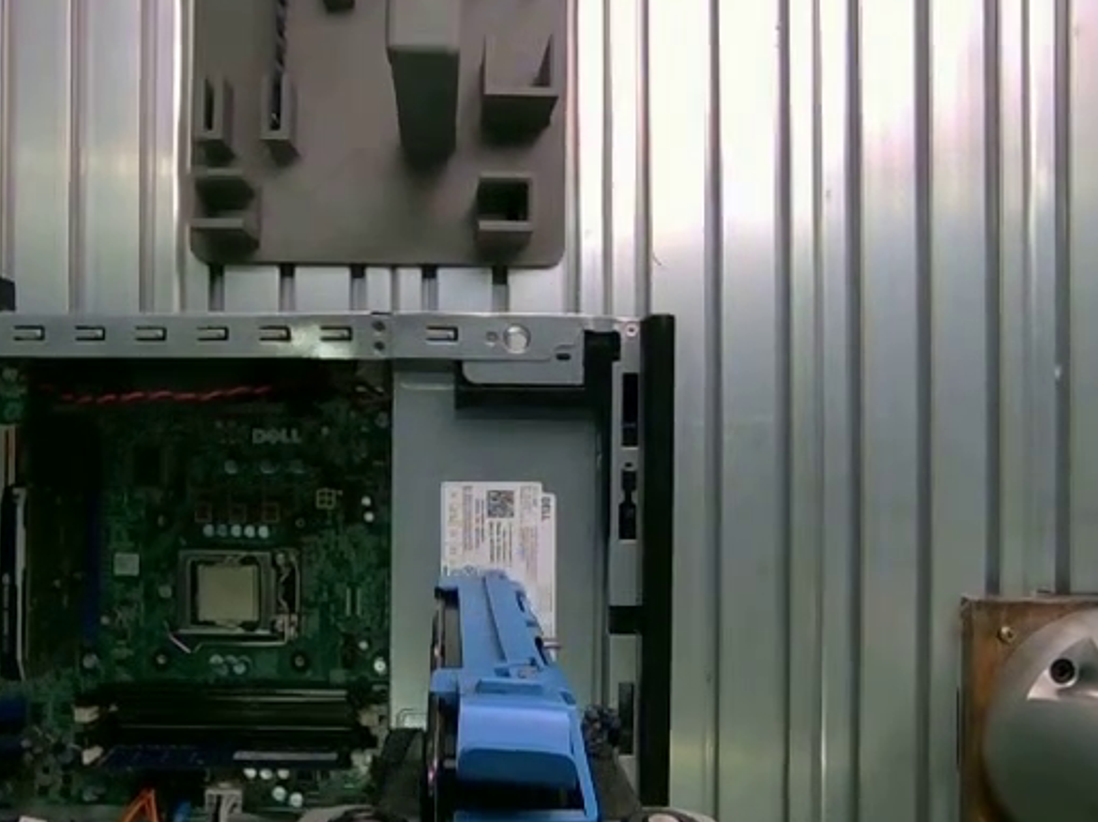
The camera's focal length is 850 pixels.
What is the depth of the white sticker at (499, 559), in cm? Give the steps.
True size ~ 4.1 cm
Opposite edges: (441, 559), (553, 559)
Size in pixels = 553 - 441 = 112 px
Distance from the camera = focal length * true size / size in pixels = 850 * 4.1 / 112 = 31.1 cm
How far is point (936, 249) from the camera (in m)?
0.472
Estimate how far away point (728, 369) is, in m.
0.473
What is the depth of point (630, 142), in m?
0.474
